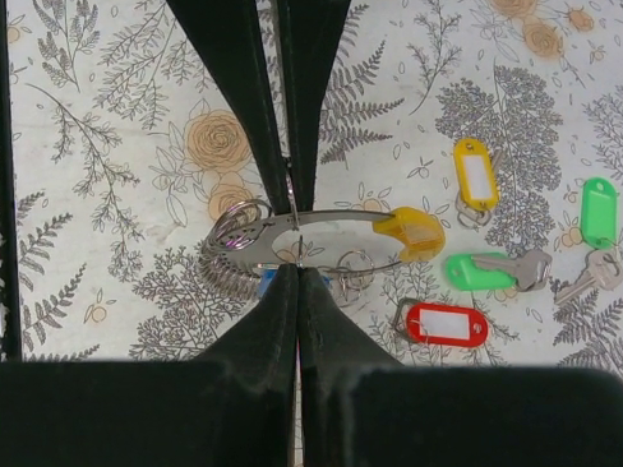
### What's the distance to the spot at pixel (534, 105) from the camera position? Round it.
Somewhere near 33 centimetres.

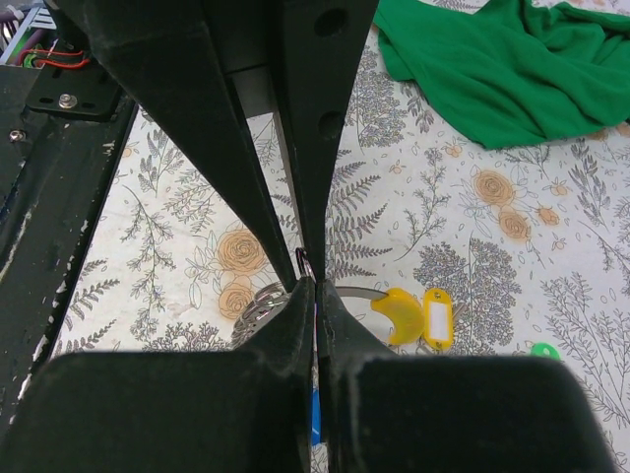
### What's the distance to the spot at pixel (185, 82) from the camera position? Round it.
Somewhere near 8 centimetres.

